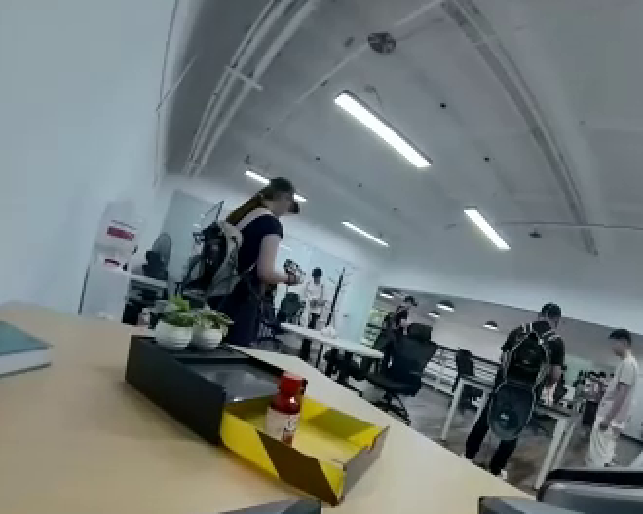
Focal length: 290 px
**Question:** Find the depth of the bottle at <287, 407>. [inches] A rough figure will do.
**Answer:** 15

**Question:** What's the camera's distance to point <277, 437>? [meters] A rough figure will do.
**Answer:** 0.36

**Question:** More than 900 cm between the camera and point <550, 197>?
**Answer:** No.

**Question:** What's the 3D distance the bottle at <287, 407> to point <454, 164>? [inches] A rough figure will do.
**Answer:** 179

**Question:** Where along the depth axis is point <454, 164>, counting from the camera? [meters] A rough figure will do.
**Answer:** 4.15

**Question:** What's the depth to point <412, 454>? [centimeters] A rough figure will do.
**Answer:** 44

